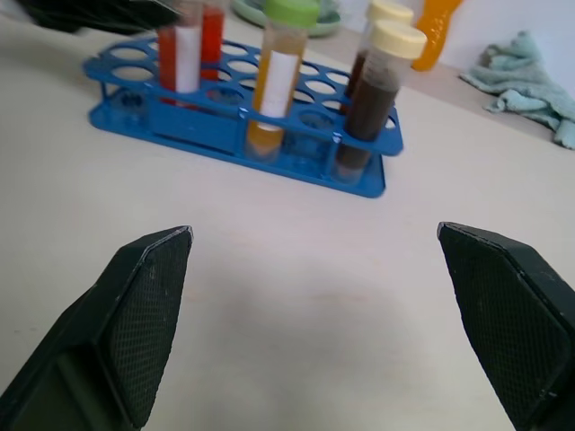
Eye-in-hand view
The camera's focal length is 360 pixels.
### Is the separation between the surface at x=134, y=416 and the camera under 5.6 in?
yes

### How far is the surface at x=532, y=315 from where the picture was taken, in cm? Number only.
6.3

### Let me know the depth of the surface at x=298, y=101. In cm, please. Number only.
29.3

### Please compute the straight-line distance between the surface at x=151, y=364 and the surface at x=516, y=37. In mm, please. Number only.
719

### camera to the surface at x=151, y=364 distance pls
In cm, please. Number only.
7.2

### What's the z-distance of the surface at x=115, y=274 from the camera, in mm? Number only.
67

